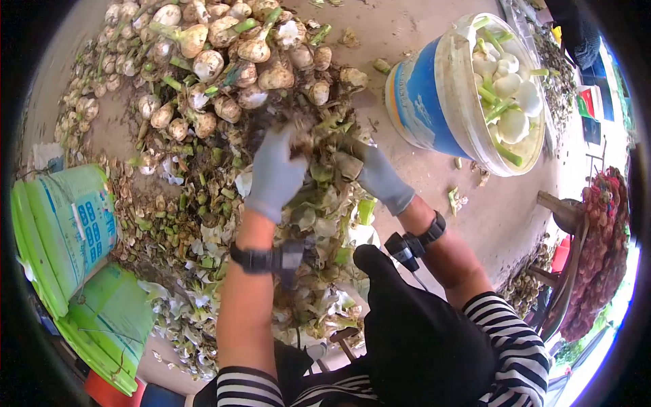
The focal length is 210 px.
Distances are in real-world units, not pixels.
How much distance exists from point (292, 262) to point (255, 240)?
0.061 m

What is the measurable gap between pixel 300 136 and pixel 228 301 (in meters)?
0.257

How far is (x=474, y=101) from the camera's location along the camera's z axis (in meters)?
0.169

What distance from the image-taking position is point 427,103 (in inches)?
10.39

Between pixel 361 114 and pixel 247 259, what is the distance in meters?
0.346

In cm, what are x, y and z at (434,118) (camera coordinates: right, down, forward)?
(16.0, -11.6, 26.6)

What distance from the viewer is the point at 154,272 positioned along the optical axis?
412 mm

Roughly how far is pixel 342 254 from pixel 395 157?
0.243m

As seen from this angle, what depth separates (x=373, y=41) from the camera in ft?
1.193

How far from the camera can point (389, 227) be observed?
0.495m

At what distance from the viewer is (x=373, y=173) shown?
0.283 metres

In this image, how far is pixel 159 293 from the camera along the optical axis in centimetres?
39.9

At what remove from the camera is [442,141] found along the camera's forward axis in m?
0.295

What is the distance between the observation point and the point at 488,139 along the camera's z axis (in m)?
0.182

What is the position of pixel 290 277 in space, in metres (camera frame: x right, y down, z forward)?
(-0.072, 0.154, 0.371)

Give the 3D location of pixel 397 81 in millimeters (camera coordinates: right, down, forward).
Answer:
(132, -216, 335)

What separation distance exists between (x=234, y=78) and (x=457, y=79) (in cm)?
29.6

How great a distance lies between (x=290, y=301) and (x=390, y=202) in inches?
10.67
